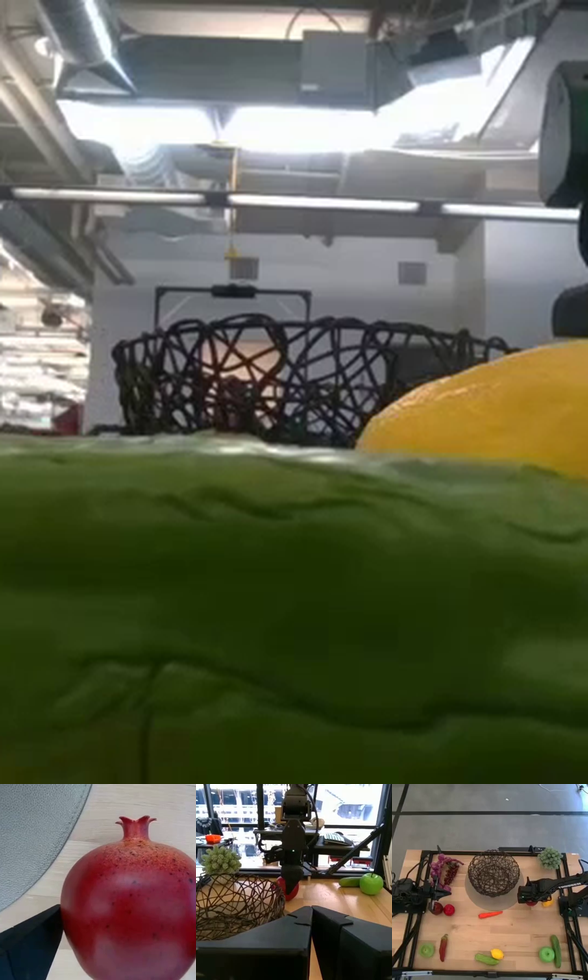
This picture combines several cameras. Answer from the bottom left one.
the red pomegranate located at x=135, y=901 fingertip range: 0.045m
